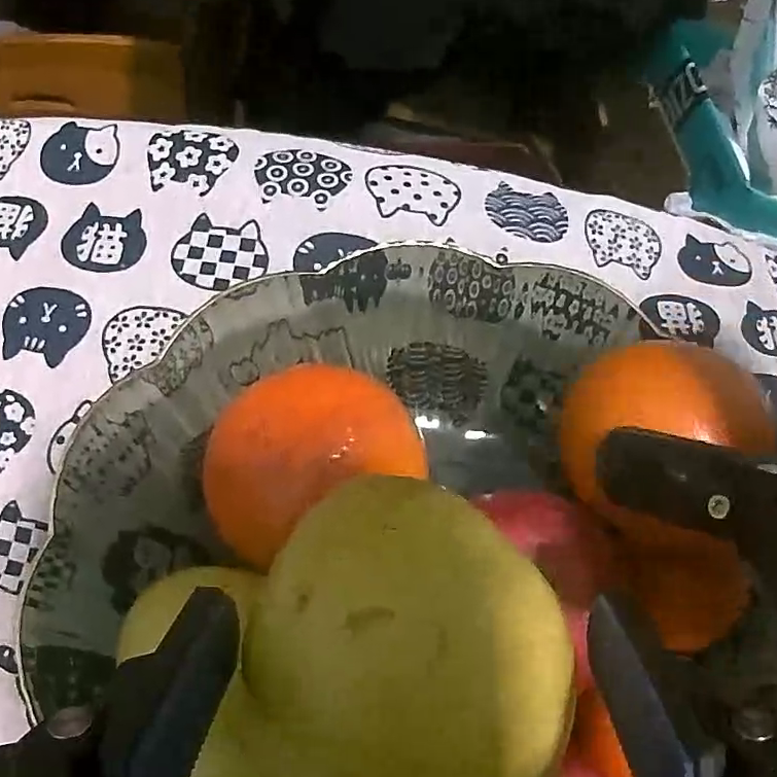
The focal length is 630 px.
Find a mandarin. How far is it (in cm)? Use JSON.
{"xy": [310, 449], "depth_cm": 16.8}
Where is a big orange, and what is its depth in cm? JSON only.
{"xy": [662, 397], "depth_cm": 15.9}
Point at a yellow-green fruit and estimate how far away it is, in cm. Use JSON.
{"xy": [248, 771], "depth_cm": 12.6}
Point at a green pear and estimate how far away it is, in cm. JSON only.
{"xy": [415, 666], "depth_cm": 7.7}
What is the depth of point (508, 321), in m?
0.250
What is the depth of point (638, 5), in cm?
40.9
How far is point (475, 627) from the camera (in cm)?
8.0
